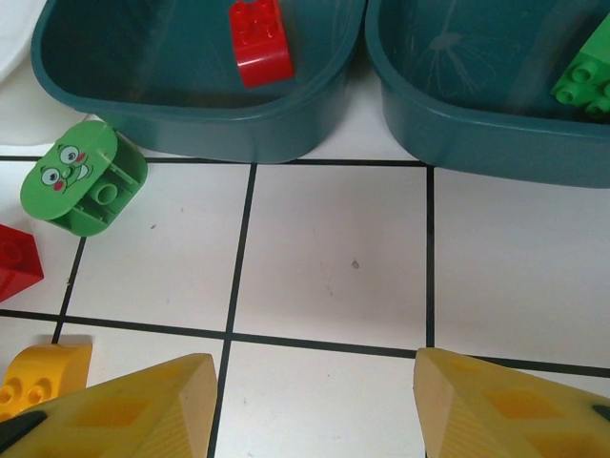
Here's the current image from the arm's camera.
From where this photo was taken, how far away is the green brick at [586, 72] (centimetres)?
18.0
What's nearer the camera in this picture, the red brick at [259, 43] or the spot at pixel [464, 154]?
spot at pixel [464, 154]
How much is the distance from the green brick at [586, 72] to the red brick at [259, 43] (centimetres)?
17.1
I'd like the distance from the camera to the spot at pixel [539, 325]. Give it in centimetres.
17.2
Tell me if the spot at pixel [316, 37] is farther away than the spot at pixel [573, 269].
yes
